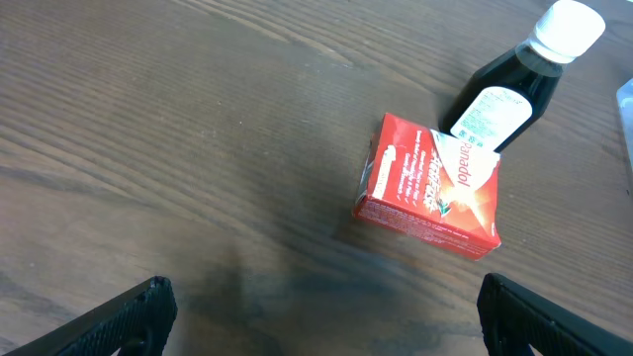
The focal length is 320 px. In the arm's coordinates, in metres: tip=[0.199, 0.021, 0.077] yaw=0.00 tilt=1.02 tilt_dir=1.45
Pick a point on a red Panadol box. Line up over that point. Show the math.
Red Panadol box: at (427, 192)
Going straight down, the gripper lands at: (283, 328)
Error right in the image ≈ 0.080 m
Error up in the image ≈ 0.075 m
Image right, in the arm's axes = (cos(yaw), sin(yaw)) = (cos(0.00), sin(0.00)) = (1.000, 0.000)
Image up, in the arm's axes = (-sin(yaw), cos(yaw)) = (0.000, 1.000)
Move = error right × image right + error up × image up = 0.080 × (1.000, 0.000) + 0.075 × (0.000, 1.000) = (0.080, 0.075) m
New position = tip + move = (0.199, 0.021) + (0.080, 0.075) = (0.279, 0.096) m
Distance to move = √(0.080² + 0.075²) = 0.110 m
Lined up already (within 0.02 m)? 0.110 ≥ 0.02, so no
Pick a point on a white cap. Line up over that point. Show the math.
White cap: at (568, 30)
Going straight down, the gripper lands at: (283, 328)
Error right in the image ≈ 0.135 m
Error up in the image ≈ 0.140 m
Image right, in the arm's axes = (cos(yaw), sin(yaw)) = (cos(0.00), sin(0.00)) = (1.000, 0.000)
Image up, in the arm's axes = (-sin(yaw), cos(yaw)) = (0.000, 1.000)
Move = error right × image right + error up × image up = 0.135 × (1.000, 0.000) + 0.140 × (0.000, 1.000) = (0.135, 0.140) m
New position = tip + move = (0.199, 0.021) + (0.135, 0.140) = (0.334, 0.161) m
Distance to move = √(0.135² + 0.140²) = 0.194 m
Lined up already (within 0.02 m)? 0.194 ≥ 0.02, so no
